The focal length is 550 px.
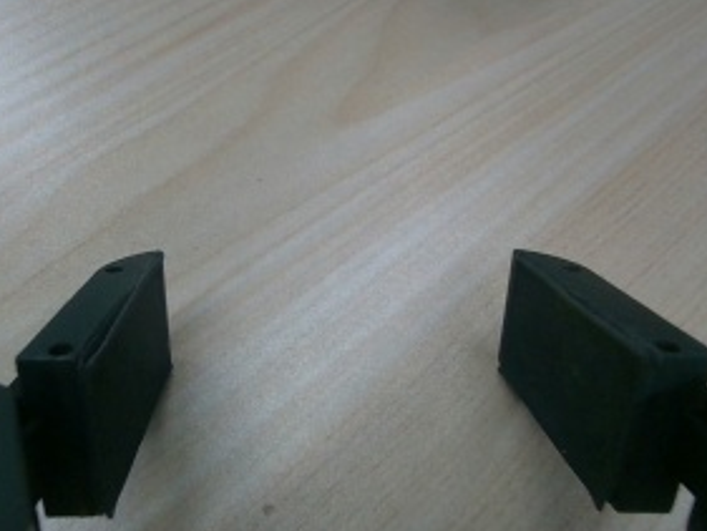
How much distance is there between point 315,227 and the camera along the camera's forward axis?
12.4 cm

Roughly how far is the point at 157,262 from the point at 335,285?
4.3 cm

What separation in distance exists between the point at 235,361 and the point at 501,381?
0.05 metres

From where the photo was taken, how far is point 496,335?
0.379 feet

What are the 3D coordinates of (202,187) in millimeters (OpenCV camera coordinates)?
(-36, -18, 126)

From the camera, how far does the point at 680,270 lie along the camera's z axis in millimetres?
128

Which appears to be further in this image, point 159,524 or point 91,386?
point 159,524

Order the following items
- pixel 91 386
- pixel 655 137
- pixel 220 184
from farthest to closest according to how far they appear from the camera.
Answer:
pixel 655 137 → pixel 220 184 → pixel 91 386

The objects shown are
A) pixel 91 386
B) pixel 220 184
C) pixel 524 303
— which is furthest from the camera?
pixel 220 184

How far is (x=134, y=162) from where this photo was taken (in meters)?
0.13

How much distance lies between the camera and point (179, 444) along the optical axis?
0.321 ft

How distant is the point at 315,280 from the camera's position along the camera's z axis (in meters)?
0.12

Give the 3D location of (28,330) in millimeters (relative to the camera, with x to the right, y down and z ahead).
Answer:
(-66, 13, 104)

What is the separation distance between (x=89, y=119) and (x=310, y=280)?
72mm

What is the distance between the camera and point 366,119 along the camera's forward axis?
14.1 centimetres

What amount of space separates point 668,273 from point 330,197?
0.08m

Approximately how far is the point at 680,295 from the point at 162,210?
0.12 meters

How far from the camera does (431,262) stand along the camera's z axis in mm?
122

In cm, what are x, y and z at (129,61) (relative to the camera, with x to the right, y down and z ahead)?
(-6.2, -5.6, 14.4)

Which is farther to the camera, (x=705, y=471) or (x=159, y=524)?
(x=159, y=524)

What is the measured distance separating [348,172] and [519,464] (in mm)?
72

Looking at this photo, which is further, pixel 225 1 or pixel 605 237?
pixel 225 1

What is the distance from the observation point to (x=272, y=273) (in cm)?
11.7
